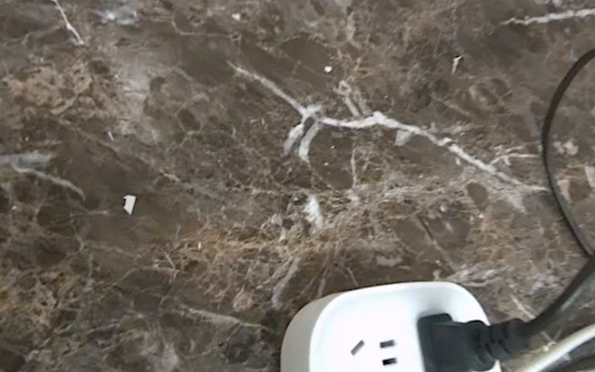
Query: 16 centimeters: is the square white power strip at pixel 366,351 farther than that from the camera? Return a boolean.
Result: true
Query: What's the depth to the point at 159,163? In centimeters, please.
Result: around 22.0 centimeters
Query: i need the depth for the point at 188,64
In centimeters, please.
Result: around 23.9 centimeters
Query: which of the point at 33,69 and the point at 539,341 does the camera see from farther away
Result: the point at 539,341
